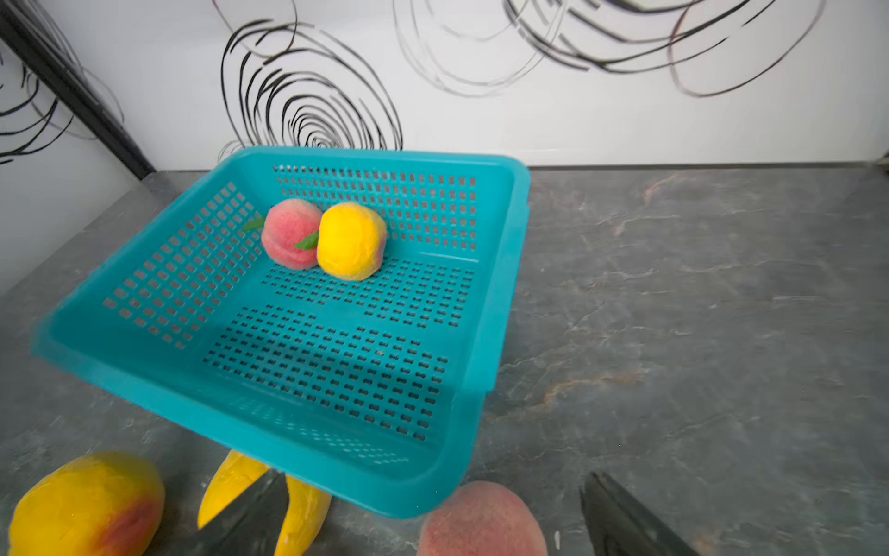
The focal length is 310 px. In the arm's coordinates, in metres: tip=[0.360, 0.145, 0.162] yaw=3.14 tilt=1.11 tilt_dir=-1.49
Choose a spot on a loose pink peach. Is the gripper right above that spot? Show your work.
Loose pink peach: at (480, 519)
Spot straight below the gripper: (468, 478)
Error right in the picture: about 0.002 m
Error up in the picture: about -0.014 m
Picture right, in the arm's axes = (cos(yaw), sin(yaw)) = (cos(3.14), sin(3.14)) = (-1.000, 0.002)
Picture up, in the arm's axes = (-sin(yaw), cos(yaw)) = (-0.002, -1.000)
Move = error right * picture right + error up * picture up = 0.002 * (-1.000, 0.002) + (-0.014) * (-0.002, -1.000) = (-0.002, 0.014) m
Goal = tip + move = (0.360, 0.145) + (-0.002, 0.014) = (0.358, 0.159) m
Length of the move = sqrt((-0.002)^2 + 0.014^2) = 0.014 m
Lined up (within 0.02 m)? 0.014 < 0.02, so yes
